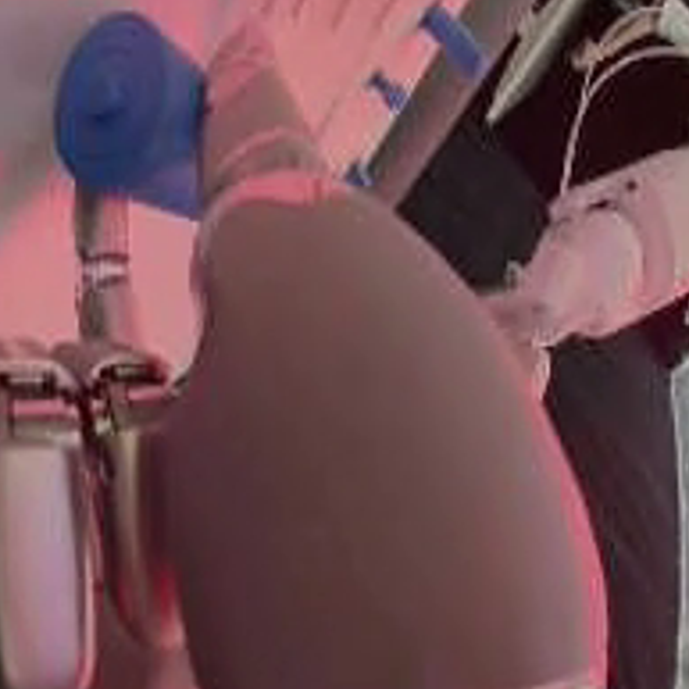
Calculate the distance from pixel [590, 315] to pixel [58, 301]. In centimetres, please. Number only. 40.7
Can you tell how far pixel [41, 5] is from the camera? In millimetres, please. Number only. 78
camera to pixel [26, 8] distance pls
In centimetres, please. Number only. 7.6
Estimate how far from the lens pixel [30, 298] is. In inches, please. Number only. 5.7
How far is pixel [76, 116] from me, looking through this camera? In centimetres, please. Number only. 10.0
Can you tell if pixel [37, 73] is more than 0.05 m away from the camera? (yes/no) yes
